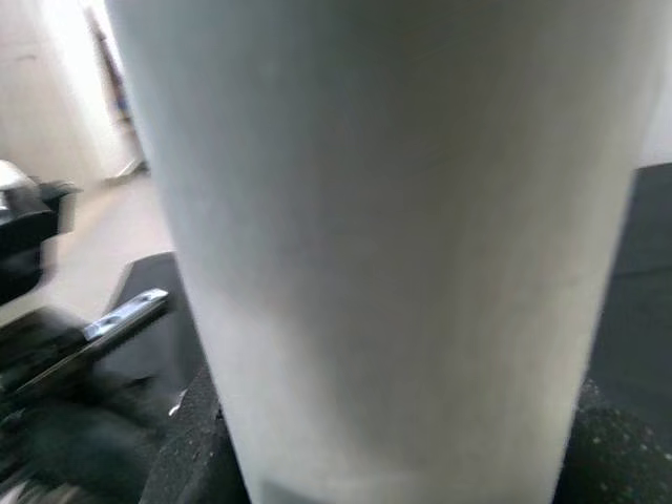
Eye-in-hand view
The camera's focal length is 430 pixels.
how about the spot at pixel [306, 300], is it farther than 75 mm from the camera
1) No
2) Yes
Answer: 1
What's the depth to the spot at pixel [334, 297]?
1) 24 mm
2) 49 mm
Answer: 2
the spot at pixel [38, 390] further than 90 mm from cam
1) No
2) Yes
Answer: 2
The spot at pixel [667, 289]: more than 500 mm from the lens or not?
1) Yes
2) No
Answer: 2
